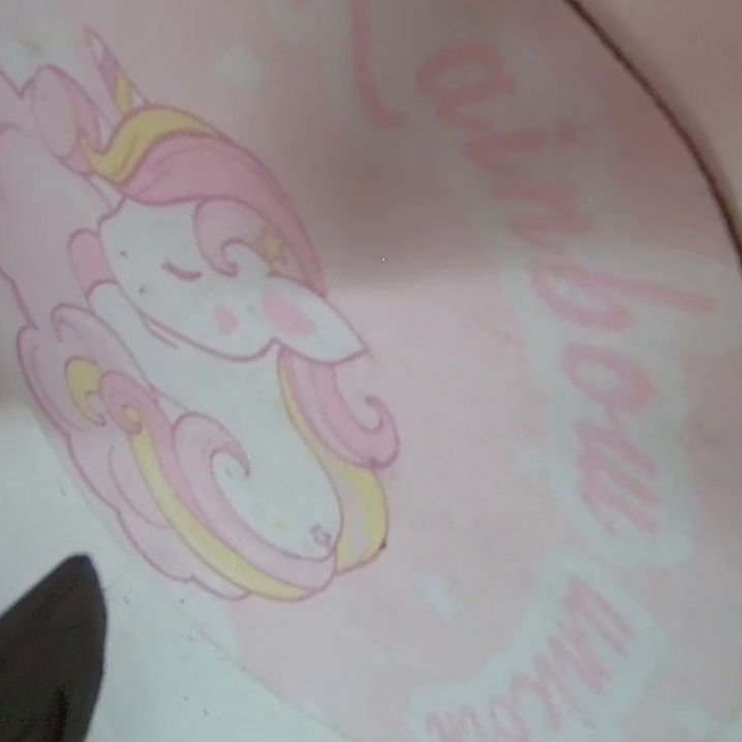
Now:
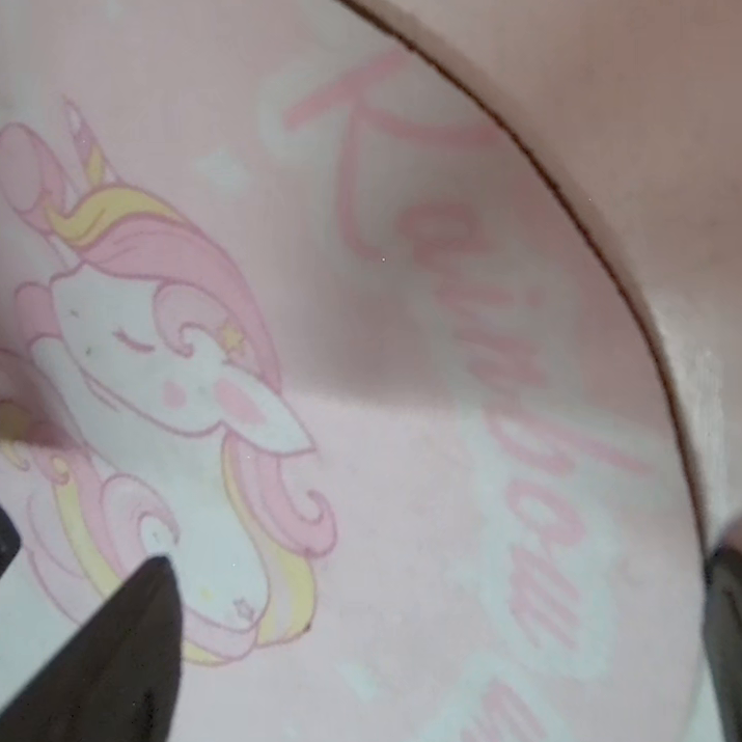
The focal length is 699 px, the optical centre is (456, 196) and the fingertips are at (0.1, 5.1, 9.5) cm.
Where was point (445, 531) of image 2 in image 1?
[506, 416]
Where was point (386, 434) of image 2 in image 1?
[434, 319]
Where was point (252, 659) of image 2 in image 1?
[334, 587]
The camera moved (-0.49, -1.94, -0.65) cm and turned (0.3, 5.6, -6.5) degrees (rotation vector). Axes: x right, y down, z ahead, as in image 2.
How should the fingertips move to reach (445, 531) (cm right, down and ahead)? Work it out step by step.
In image 1: (506, 416)
Lens distortion: small
Corrected for the turn = (506, 416) rotated by (-0.3, -5.6, 6.5) degrees = (412, 420)
Disparity in y = 420 − 531 = -111 px
Pixels from centre = 420 − 196 = 224 px
Depth = (focal length × move down − pixels from centre × move ahead) ÷ disparity = (699 × (-1.94) − 224 × (-0.65)) ÷ (-111) = (-1356.06 − (-145.6)) ÷ (-111) = -1210.46 ÷ (-111) = 10.9 cm
Right of the camera ≈ -0.2 cm
Down from the camera ≈ 4.9 cm
From the fingertips = (right, down, depth) − fingertips = (-0.2, 4.9, 10.9) − (0.1, 5.1, 9.5) = (-0.3, -0.2, 1.4) cm
Would closing now pinch that exact spot? maybe
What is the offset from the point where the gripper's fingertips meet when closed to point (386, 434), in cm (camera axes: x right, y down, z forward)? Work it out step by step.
In image 1: (434, 319)
Lens distortion: small
Corrected for the turn = (434, 319) rotated by (-0.3, -5.6, 6.5) degrees = (351, 317)
Disparity in y = 317 − 434 = -117 px
Pixels from centre = 317 − 196 = 121 px
Depth = (focal length × move down − pixels from centre × move ahead) ÷ disparity = (699 × (-1.94) − 121 × (-0.65)) ÷ (-117) = (-1356.06 − (-78.65)) ÷ (-117) = -1277.41 ÷ (-117) = 10.9 cm
Right of the camera ≈ -1.1 cm
Down from the camera ≈ 3.5 cm
From the fingertips = (right, down, depth) − fingertips = (-1.1, 3.5, 10.9) − (0.1, 5.1, 9.5) = (-1.2, -1.6, 1.4) cm
Would closing now pinch that exact spot? no
